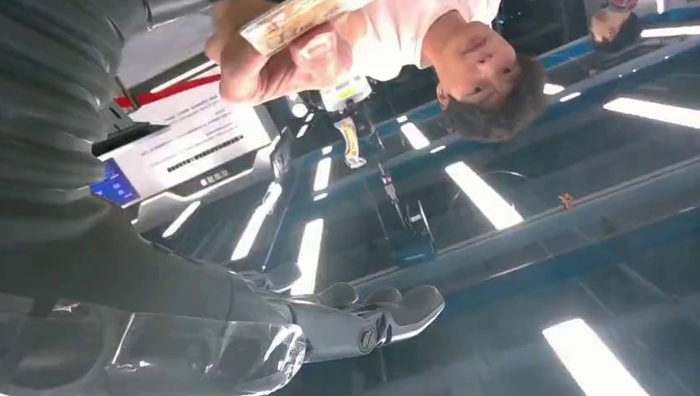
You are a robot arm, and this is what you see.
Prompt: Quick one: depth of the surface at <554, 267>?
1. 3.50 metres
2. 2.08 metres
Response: 2

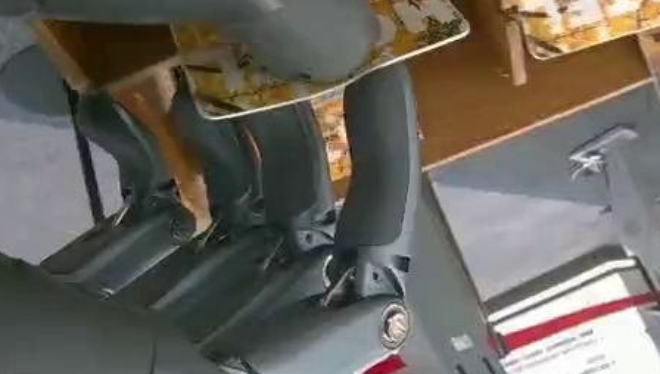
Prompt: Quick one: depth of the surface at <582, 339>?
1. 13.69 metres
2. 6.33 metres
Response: 2

